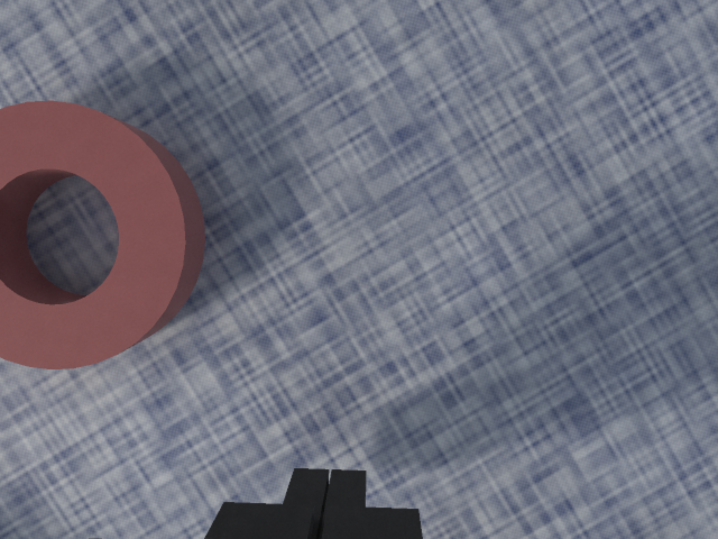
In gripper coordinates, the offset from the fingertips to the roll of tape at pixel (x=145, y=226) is 43 millimetres to the left, 68 millimetres up and 6 millimetres back.
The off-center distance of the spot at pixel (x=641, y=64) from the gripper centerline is 80 millimetres to the right.
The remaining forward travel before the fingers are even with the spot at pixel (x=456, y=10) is 16 millimetres.
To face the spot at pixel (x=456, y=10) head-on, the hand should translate 32 millimetres to the right and 123 millimetres up.
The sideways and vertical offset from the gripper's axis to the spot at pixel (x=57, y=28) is 71 millimetres to the left and 119 millimetres up.
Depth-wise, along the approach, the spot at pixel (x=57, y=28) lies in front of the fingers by 13 millimetres.
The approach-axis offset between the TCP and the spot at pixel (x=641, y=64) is 17 millimetres.
